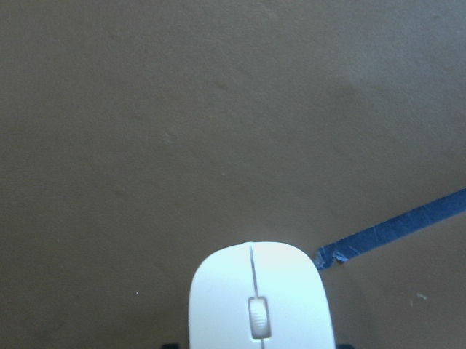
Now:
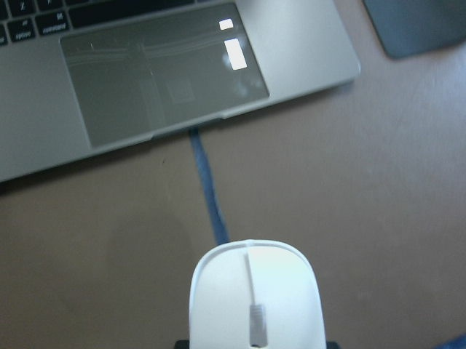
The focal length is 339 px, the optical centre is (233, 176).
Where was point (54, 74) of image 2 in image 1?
out of view
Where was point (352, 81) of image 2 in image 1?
out of view
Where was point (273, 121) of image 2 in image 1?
out of view
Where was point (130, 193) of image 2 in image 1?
out of view
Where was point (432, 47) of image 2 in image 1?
out of view
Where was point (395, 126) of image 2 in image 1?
out of view
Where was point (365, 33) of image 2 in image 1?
out of view
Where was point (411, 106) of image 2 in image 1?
out of view
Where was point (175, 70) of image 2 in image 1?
out of view
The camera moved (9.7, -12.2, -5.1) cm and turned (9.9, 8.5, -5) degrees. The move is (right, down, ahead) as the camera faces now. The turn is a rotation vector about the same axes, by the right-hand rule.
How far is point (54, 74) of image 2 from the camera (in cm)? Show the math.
In image 1: out of view, so can't triangulate
Estimated depth ≈ 23.8 cm
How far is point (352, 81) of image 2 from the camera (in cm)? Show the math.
In image 1: out of view, so can't triangulate
Estimated depth ≈ 27.8 cm
